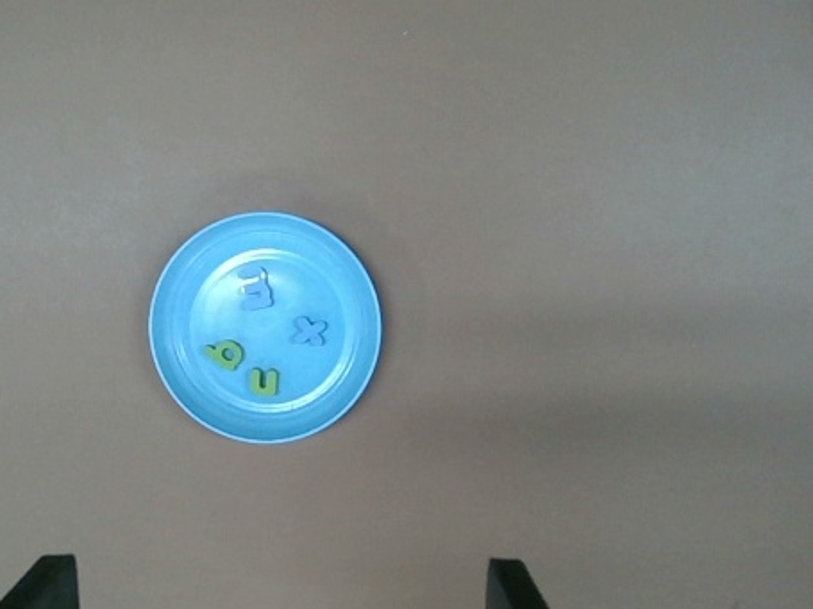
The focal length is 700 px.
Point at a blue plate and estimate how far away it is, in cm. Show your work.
Pixel: (267, 327)
Edge pixels: (150, 327), (381, 327)
Size in the image = 381 − 150 = 231 px
True size ≈ 19.9 cm
Depth = focal length × true size ÷ size in the image = 700 × 19.9 ÷ 231 = 60.3 cm
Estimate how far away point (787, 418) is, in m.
0.616
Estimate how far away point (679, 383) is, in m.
0.614
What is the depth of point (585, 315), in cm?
61.0
